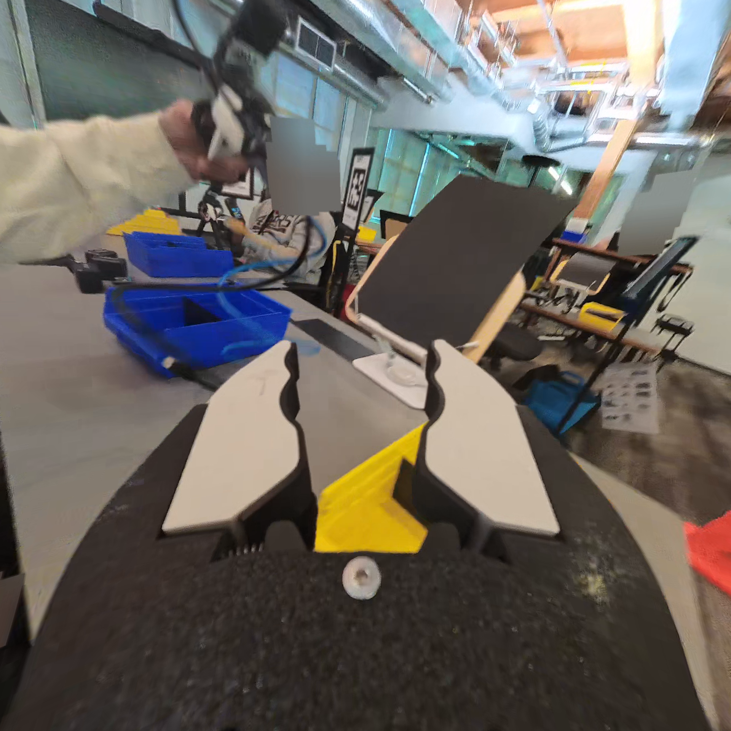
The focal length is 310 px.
Q1. Is the point at (48,265) less than 0.4 m from the camera? Answer yes or no.
A1. no

Q2. Of the two, the point at (445,206) and the point at (651,430), which one is farther back?
A2. point at (651,430)

Q3. distance from camera to the point at (651,72)? Measure in m. Digits only.
A3. 3.14

Q4. Estimate how far from the lens the point at (17,218) is. Measure in m. Digits only.
A4. 0.34

Q5. Range to the point at (505,130)? Measure in m. Digits only.
A5. 4.53

Q6. Work out how far the point at (725,345) is from the camera's viewpoint. Measure in m. Digits only.
A6. 4.53

Q7. dist the point at (445,206) to the point at (651,72)? Measure in m. Digits only.
A7. 4.51

